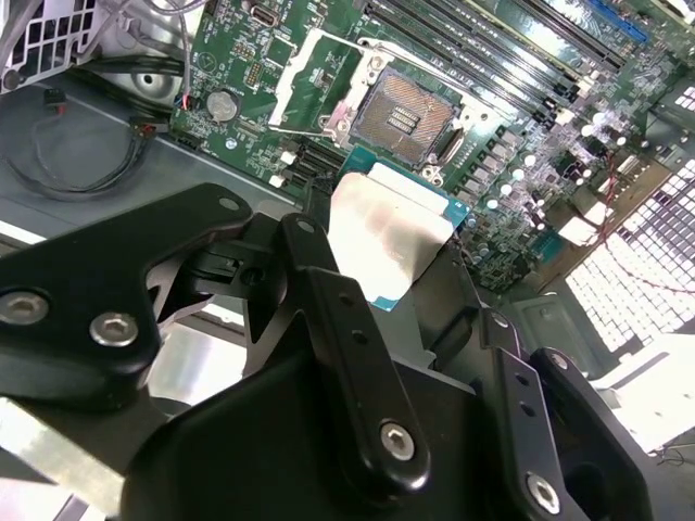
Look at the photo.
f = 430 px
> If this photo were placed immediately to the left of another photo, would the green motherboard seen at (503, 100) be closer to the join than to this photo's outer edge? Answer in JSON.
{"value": "yes"}
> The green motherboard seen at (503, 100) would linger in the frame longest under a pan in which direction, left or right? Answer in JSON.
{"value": "right"}
